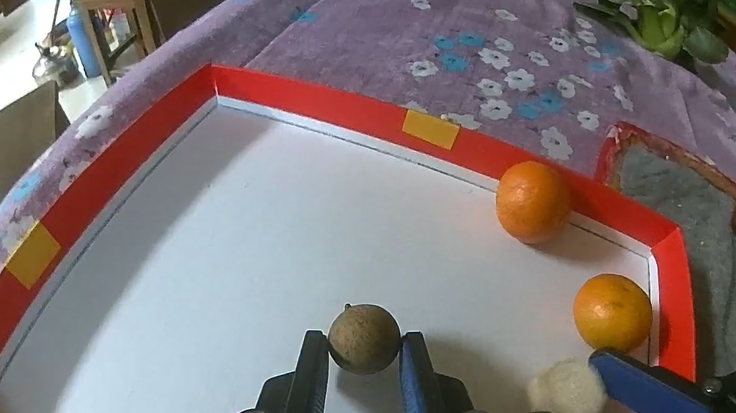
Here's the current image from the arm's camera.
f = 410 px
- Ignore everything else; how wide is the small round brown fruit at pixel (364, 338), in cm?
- about 2.1 cm
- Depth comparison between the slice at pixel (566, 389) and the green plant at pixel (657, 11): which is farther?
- the green plant
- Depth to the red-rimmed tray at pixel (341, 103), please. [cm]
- about 18.6 cm
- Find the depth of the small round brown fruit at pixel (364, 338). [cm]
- about 11.1 cm
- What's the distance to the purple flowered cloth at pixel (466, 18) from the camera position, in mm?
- about 293 mm
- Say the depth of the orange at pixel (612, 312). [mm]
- about 126 mm
